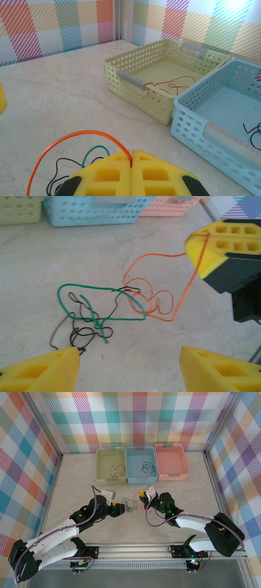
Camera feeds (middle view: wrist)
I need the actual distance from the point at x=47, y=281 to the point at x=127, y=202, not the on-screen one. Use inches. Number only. 7.7
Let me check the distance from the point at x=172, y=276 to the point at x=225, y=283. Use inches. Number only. 8.7
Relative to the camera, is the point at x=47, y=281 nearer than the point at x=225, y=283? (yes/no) No.
